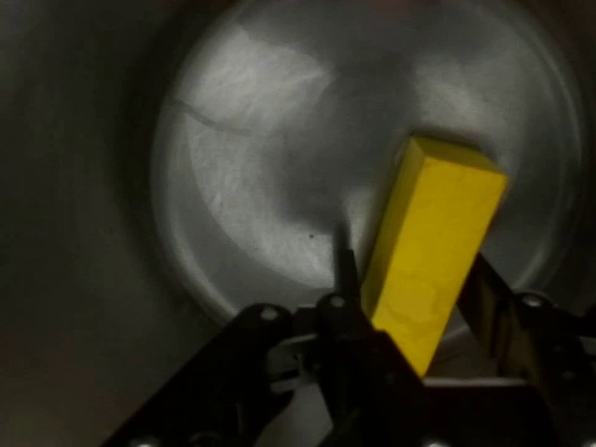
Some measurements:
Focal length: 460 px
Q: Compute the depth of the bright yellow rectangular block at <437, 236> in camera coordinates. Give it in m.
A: Depth: 0.140 metres.
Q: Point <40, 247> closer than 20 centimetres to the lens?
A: yes
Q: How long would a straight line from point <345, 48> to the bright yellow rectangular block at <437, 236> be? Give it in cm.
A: Around 6.6 centimetres.
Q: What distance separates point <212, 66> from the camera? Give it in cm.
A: It's about 15.0 centimetres away.
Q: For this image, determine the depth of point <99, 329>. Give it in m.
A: Point <99, 329> sits about 0.146 metres away.
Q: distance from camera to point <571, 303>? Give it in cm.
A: Roughly 15.6 centimetres from the viewpoint.
